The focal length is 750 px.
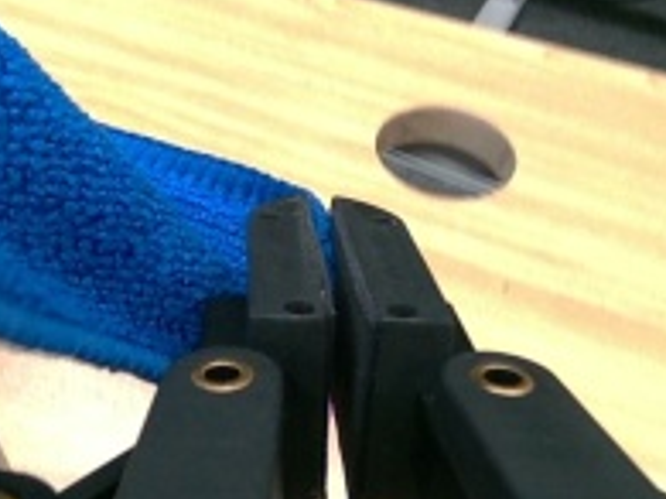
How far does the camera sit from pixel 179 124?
269 millimetres

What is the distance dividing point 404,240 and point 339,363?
1.8cm

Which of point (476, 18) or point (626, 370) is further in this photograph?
point (476, 18)

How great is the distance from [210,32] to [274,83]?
44mm

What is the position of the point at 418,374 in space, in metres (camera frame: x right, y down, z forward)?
(0.009, 0.013, 0.078)

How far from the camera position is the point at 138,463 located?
5.9 centimetres

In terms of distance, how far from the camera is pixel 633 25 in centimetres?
155.1

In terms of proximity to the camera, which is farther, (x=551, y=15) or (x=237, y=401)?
(x=551, y=15)

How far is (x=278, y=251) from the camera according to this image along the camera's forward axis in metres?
0.094

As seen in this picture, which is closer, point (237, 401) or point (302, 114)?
point (237, 401)

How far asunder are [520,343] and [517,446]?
0.161 m

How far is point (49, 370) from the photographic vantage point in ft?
0.644

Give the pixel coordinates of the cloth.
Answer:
[49, 199]

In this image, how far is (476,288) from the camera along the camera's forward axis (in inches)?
9.10

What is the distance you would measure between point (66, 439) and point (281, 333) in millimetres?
130

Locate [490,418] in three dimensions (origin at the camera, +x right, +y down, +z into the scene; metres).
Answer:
(0.013, 0.015, 0.066)

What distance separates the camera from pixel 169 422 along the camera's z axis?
6.4cm

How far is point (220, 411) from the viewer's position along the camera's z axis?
6.6cm
